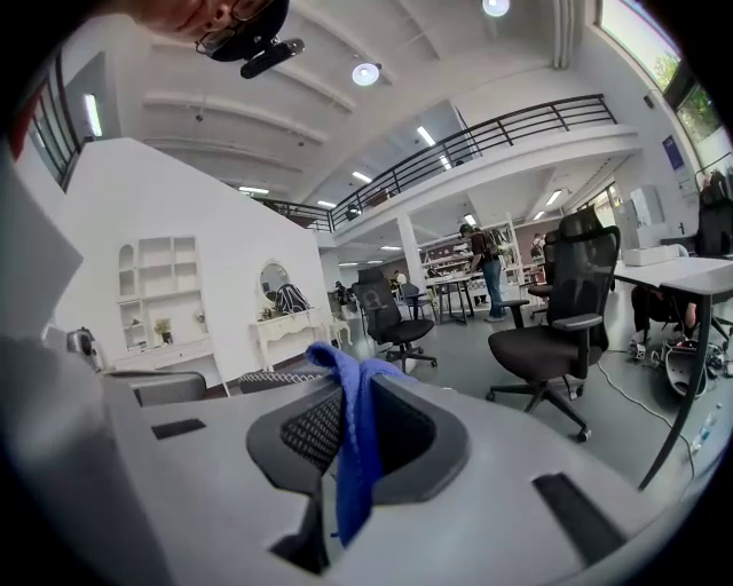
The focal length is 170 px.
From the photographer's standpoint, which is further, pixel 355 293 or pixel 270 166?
pixel 270 166

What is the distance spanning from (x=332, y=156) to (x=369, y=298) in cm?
516.3

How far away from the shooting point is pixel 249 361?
73.23 inches

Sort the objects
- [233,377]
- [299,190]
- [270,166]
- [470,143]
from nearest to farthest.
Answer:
[233,377] < [470,143] < [270,166] < [299,190]

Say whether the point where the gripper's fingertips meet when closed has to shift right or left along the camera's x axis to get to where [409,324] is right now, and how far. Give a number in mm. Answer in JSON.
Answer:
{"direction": "right", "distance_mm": 429}

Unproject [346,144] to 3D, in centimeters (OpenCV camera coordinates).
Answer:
(-62.4, -429.3, 408.8)

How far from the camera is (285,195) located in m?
6.178

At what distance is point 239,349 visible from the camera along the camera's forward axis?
1.801 m

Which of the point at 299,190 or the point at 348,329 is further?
the point at 299,190

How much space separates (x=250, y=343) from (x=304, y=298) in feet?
3.035

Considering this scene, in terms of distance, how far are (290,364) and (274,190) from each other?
663.8 centimetres

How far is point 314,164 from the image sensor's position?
496.9 centimetres

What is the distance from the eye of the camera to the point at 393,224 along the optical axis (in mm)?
4145

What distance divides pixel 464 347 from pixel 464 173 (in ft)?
9.633

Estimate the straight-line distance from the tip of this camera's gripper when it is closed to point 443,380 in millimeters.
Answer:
1482

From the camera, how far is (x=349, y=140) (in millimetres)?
3980

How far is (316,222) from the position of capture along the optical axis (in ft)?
15.916

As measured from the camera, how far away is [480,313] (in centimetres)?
288.1

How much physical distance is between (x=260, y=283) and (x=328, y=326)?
1.125 m

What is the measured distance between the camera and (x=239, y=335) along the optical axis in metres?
1.829

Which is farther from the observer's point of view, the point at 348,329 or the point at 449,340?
the point at 348,329

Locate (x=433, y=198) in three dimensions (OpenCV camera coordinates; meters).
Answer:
(1.279, -1.844, 3.018)

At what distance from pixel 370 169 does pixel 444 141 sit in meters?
3.435

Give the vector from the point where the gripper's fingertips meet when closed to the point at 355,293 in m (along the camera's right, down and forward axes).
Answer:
(-0.123, -0.045, 1.693)

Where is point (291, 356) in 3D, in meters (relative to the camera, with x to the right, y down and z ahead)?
(-1.102, 0.920, 2.291)

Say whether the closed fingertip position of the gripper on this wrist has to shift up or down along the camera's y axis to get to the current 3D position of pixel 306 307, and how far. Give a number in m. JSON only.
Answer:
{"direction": "down", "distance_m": 0.139}

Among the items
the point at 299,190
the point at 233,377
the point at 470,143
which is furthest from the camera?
the point at 299,190
